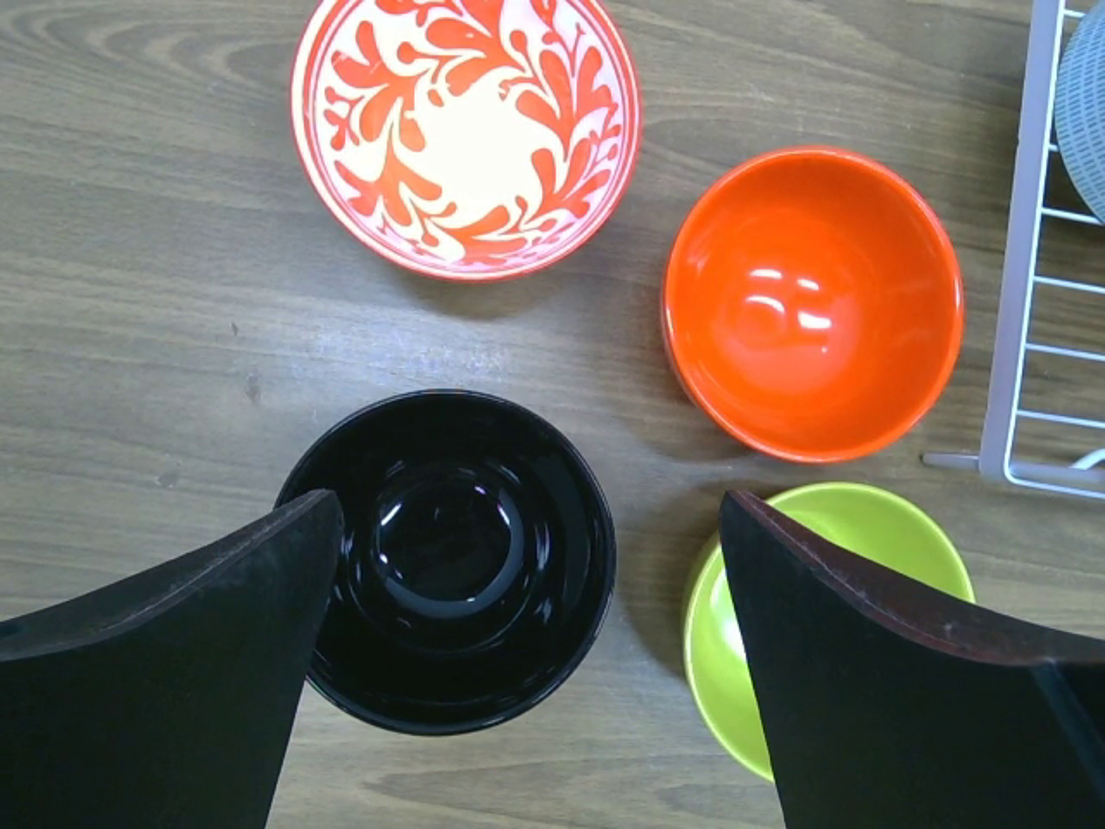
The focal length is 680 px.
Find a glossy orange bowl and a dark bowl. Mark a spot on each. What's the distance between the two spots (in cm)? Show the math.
Glossy orange bowl: at (815, 289), depth ≈ 26.7 cm
Dark bowl: at (473, 586), depth ≈ 26.0 cm
Offset across the image ≈ 17.8 cm
Depth offset = 26.7 - 26.0 = 0.7 cm
Total distance = √(offset across the image² + depth offset²) = √(17.8² + 0.7²) = 17.8 cm
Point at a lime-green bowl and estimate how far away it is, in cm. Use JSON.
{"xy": [869, 522], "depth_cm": 26.2}
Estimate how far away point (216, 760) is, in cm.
9.6
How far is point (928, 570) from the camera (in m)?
0.259
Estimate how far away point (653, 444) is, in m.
0.288
